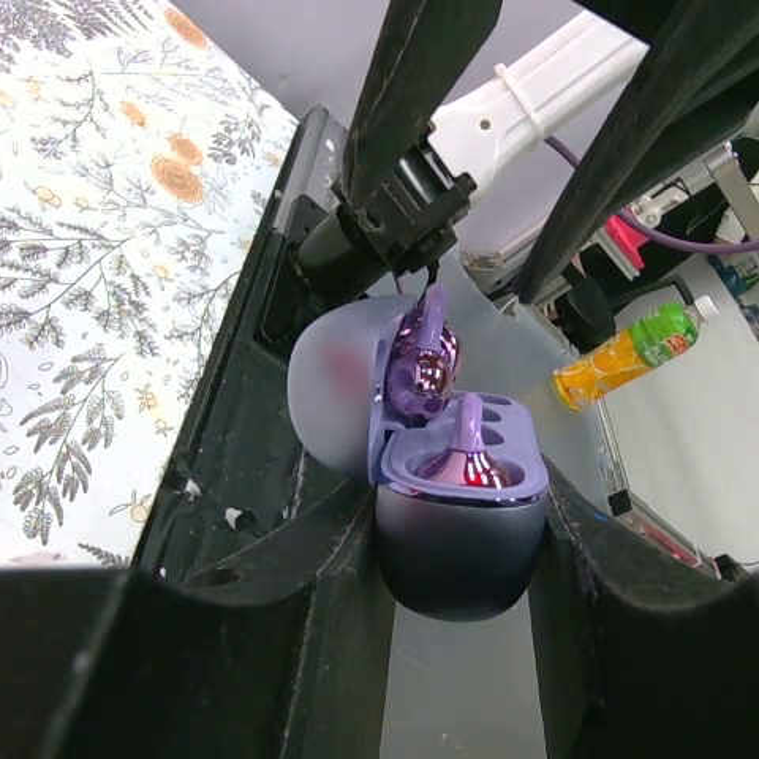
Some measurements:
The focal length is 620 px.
Straight-line range from the fingertips to the floral cloth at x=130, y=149: 38.6 cm.
Straight-line range from the fingertips to the lavender charging case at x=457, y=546: 5.9 cm.
